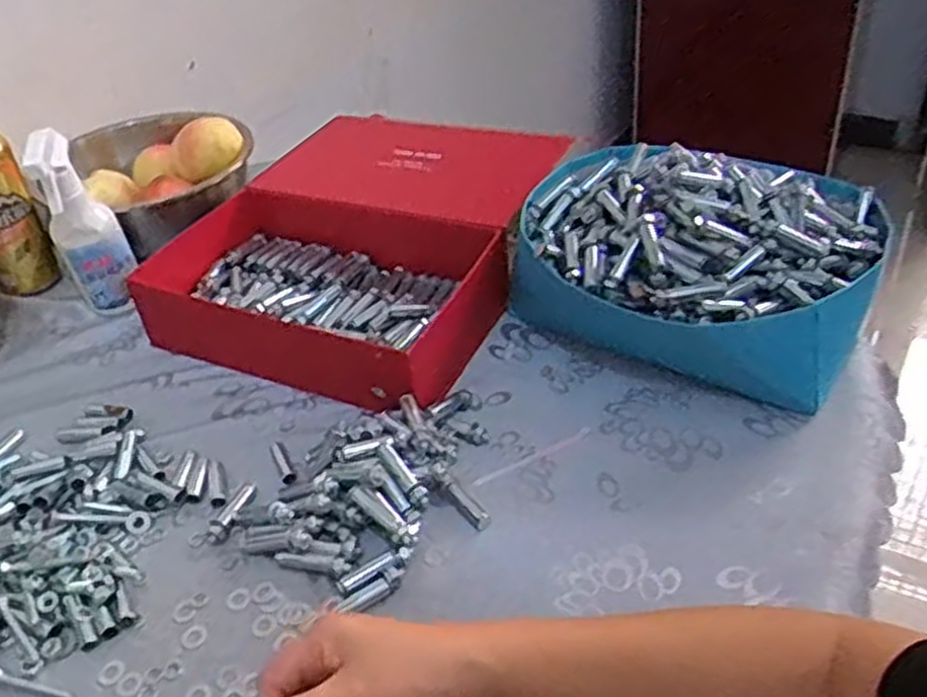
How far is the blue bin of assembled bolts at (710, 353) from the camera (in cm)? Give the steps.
Endpoints: (521, 210), (863, 327)
Real size ≈ 31.1 cm
Size in the image = √((863 - 521)² + (327 - 210)²) = 361 px
Focal length ≈ 810 px
Distance = focal length × real size / size in the image = 810 × 31.1 / 361 = 69.8 cm
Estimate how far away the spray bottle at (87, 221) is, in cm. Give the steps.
Endpoints: (38, 129), (121, 312)
Real size ≈ 18.6 cm
Size in the image = √((121 - 38)² + (312 - 129)²) = 201 px
Distance = focal length × real size / size in the image = 810 × 18.6 / 201 = 75.0 cm
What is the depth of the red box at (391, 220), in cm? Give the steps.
Endpoints: (133, 299), (573, 141)
Real size ≈ 46.6 cm
Size in the image = √((573 - 133)² + (299 - 141)²) = 468 px
Distance = focal length × real size / size in the image = 810 × 46.6 / 468 = 80.7 cm
